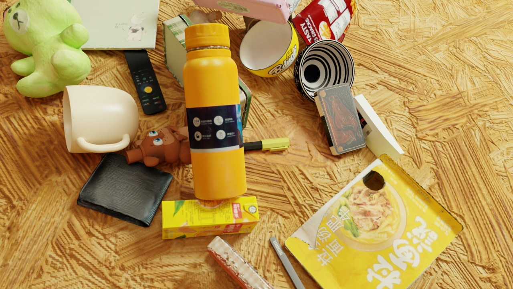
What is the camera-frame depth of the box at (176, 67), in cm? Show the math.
Opposite edges: (162, 25), (246, 122)
Physical size across the line of sight ≈ 22.0 cm
Size in pixels = sqrt((246 - 162)^2 + (122 - 25)^2) = 128 px
Focal length ≈ 370 px
Distance = focal length * physical size / size in pixels = 370 * 22.0 / 128 = 63.6 cm
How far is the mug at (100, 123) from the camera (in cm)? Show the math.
Opposite edges: (63, 119), (138, 119)
Physical size across the line of sight ≈ 11.3 cm
Size in pixels = 138 - 63 = 75 px
Distance = focal length * physical size / size in pixels = 370 * 11.3 / 75 = 55.7 cm
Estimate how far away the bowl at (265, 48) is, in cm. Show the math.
Opposite edges: (239, 48), (298, 48)
Physical size across the line of sight ≈ 11.6 cm
Size in pixels = 298 - 239 = 59 px
Distance = focal length * physical size / size in pixels = 370 * 11.6 / 59 = 72.7 cm
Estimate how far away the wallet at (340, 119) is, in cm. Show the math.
Opposite edges: (330, 86), (349, 151)
Physical size across the line of sight ≈ 12.4 cm
Size in pixels = sqrt((349 - 330)^2 + (151 - 86)^2) = 68 px
Distance = focal length * physical size / size in pixels = 370 * 12.4 / 68 = 67.5 cm
